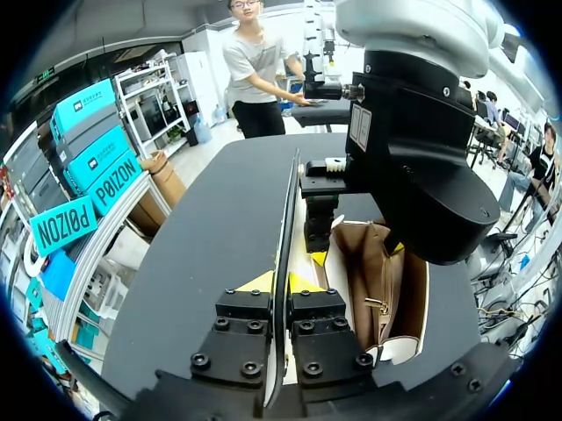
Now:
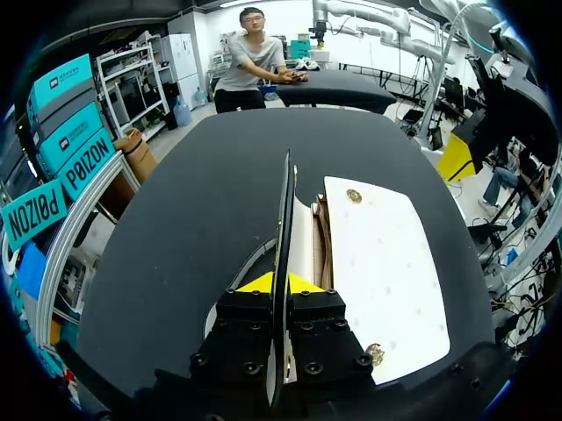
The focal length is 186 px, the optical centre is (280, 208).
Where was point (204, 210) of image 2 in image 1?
[233, 232]
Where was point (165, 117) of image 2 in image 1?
[186, 134]
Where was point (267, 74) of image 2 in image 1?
[282, 93]
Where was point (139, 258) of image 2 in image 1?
[177, 271]
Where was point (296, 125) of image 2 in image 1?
[310, 153]
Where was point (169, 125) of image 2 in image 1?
[190, 142]
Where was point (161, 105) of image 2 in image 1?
[181, 122]
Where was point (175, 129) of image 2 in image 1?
[196, 145]
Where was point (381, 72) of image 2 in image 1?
hidden
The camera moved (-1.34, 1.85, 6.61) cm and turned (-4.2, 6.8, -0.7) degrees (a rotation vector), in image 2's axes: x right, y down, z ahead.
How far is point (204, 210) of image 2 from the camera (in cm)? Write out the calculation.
Same point in image 1: (233, 232)
Lens distortion: small
Corrected for the turn = (233, 232) rotated by (4.2, -6.8, 0.7) degrees = (209, 218)
Disparity in y = 218 - 210 = 8 px, too small to triangulate
Depth by eye ≈ 28.8 cm
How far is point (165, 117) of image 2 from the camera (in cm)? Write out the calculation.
Same point in image 1: (186, 134)
Lens distortion: too large to triangulate
Depth by eye ≈ 289.5 cm
